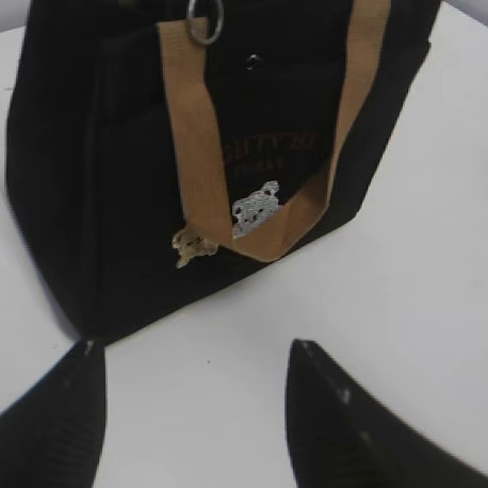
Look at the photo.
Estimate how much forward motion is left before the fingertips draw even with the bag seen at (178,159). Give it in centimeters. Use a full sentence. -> To be level with the bag seen at (178,159), the gripper must still advance 16.1 centimeters.
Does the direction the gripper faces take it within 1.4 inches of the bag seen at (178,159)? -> Yes
